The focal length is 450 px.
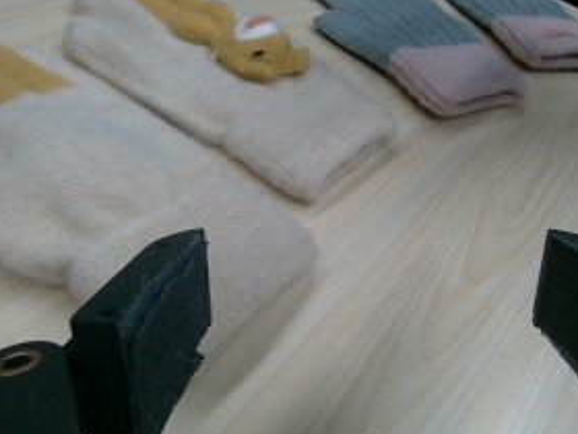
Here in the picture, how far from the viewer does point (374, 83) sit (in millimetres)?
267

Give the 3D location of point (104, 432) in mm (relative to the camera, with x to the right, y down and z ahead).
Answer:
(-28, 33, 71)

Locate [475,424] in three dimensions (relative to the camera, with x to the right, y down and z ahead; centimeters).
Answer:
(6.3, 7.1, 14.4)

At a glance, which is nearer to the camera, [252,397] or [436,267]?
[252,397]

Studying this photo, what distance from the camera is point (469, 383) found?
0.154 m

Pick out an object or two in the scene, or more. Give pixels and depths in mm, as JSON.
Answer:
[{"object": "grey glove", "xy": [424, 42], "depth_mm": 279}]

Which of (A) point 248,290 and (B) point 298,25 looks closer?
(A) point 248,290

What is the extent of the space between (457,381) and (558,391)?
4.0 centimetres

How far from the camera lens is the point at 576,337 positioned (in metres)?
0.074

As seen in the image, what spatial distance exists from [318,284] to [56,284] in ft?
0.294

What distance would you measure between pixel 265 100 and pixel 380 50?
3.54 inches

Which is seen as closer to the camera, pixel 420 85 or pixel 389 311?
pixel 389 311

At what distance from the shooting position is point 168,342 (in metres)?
0.080

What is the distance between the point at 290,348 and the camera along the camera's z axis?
0.157 meters

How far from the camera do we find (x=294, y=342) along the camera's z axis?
0.158 meters

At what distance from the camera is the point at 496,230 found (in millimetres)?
203

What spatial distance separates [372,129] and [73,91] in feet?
0.450

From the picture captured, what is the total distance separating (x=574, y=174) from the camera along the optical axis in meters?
0.236
